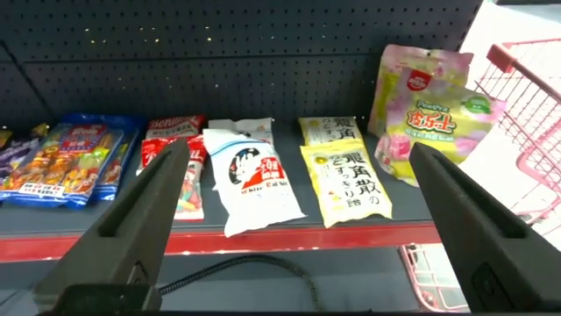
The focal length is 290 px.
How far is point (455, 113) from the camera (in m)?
0.446
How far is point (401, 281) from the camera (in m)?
0.769
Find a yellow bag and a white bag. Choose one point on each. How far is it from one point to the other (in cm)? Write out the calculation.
Yellow bag: at (345, 179), depth: about 50.7 cm
White bag: at (254, 175), depth: about 47.8 cm
Offset across the image: about 15.8 cm
Depth offset = 50.7 - 47.8 = 2.9 cm
Straight-line distance = sqrt(offset across the image^2 + depth offset^2) = sqrt(15.8^2 + 2.9^2) = 16.1 cm
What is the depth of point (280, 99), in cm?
61.5
